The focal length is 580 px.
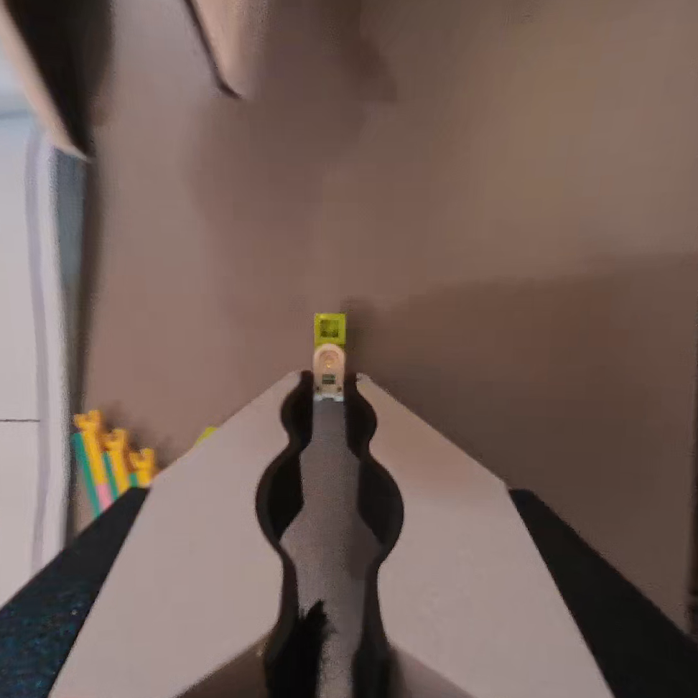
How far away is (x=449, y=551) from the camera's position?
81 mm

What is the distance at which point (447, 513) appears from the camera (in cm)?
8.9

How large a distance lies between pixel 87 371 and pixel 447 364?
0.106 metres

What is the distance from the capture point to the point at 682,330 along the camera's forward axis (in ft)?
0.482

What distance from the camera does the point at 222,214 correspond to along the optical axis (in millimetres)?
176

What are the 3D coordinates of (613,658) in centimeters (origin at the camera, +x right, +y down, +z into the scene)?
(3.2, 3.7, 6.5)

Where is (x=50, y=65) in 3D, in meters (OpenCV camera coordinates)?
(-0.053, -0.048, 0.109)

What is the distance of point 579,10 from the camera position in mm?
170

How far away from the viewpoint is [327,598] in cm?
14.6

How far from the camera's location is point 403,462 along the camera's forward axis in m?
0.100

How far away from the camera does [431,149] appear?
169 millimetres

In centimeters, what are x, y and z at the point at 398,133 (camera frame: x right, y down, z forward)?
(1.3, -5.7, 17.1)

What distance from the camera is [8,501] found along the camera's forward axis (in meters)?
0.164
